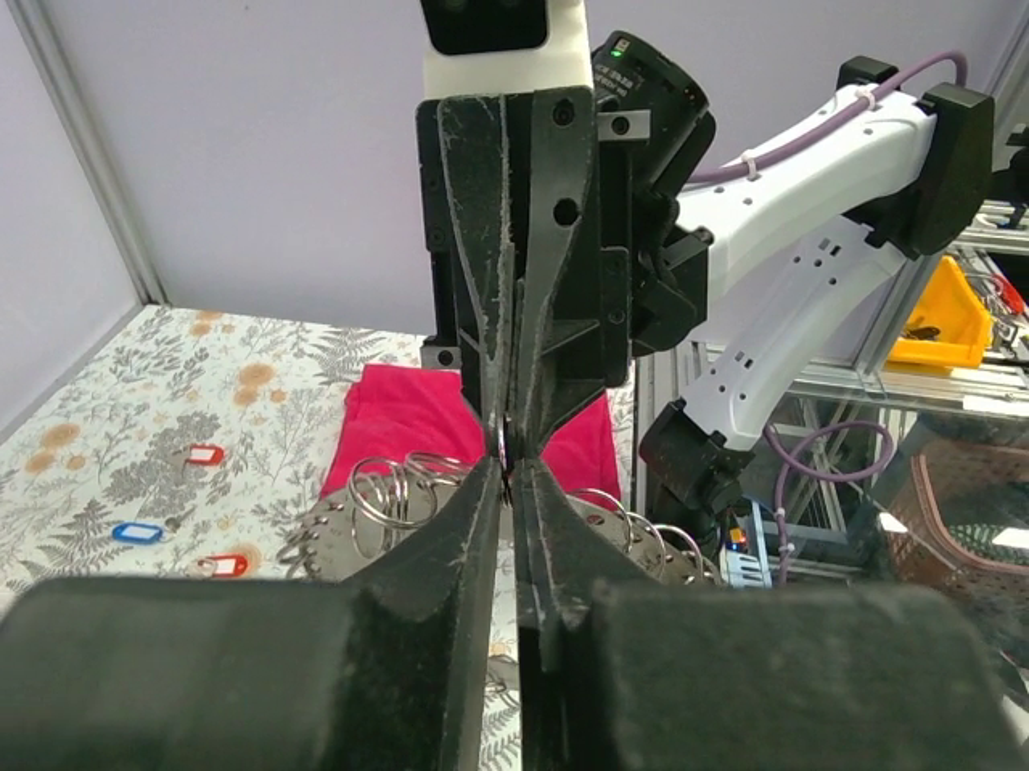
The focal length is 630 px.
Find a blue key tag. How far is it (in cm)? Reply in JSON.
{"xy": [131, 530], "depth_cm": 61.5}
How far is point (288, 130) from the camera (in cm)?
75.3
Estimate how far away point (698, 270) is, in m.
0.341
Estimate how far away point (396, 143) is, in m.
0.744
